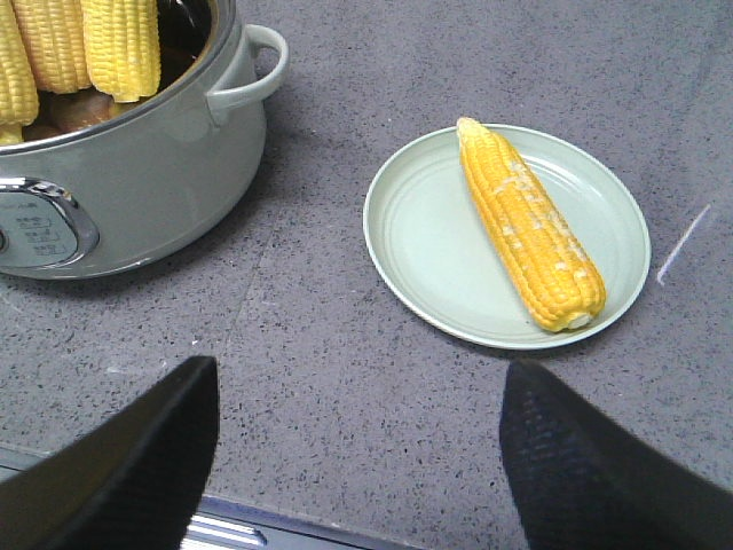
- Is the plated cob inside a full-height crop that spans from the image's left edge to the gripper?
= no
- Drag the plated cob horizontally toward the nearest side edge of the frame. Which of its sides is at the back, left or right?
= left
